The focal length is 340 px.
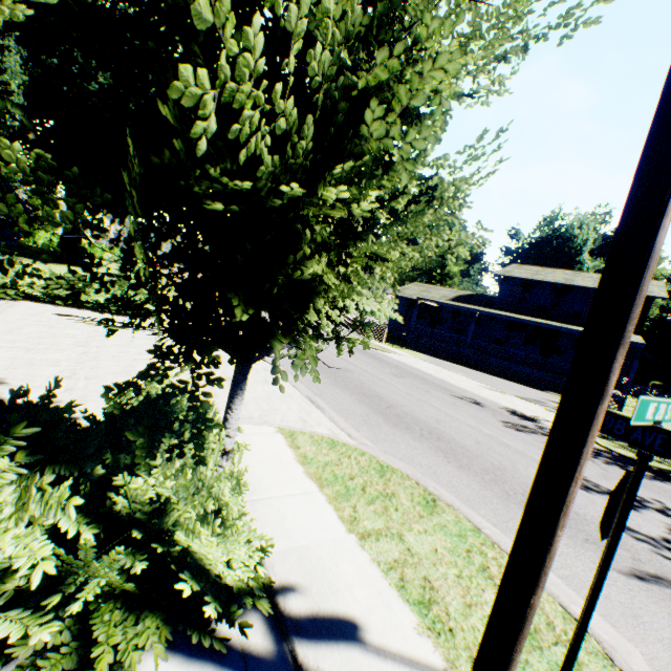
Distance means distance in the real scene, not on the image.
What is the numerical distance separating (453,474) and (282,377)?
17.5 feet

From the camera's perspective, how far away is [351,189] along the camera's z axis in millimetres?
2529

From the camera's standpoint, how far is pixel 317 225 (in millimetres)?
2178

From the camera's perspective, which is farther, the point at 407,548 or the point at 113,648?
the point at 407,548

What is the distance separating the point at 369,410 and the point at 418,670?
20.9ft

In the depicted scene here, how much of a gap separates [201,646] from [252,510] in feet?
4.99

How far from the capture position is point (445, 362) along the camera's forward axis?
80.4ft

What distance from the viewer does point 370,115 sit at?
5.83 ft

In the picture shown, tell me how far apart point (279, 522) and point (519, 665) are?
2.48 meters

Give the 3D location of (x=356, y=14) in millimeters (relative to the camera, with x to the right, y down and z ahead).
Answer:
(98, -1467, 1531)

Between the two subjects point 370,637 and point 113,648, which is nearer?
point 113,648

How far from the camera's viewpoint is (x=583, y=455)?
1836 millimetres

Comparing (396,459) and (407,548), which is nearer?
(407,548)

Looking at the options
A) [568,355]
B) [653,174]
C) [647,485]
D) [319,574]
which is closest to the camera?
[653,174]

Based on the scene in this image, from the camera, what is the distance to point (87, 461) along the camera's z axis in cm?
235

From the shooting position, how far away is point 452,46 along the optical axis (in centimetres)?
231

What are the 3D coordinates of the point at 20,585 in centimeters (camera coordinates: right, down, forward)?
(-243, 193, 259)

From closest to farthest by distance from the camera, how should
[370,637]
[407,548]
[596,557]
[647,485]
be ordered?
[370,637] < [407,548] < [596,557] < [647,485]

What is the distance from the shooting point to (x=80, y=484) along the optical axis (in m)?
2.38

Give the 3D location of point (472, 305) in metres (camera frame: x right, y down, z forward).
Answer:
(11.71, -2.56, 28.72)

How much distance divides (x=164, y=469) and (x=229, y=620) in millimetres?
1248

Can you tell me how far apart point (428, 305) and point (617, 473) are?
85.9 ft

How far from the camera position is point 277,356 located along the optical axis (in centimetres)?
229
